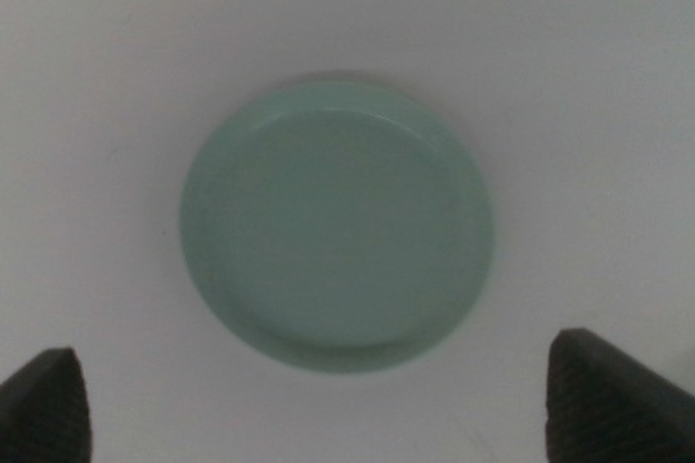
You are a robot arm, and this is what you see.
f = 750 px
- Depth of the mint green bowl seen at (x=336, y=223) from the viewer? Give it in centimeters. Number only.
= 45.7
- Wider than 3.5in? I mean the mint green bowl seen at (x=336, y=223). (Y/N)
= Y
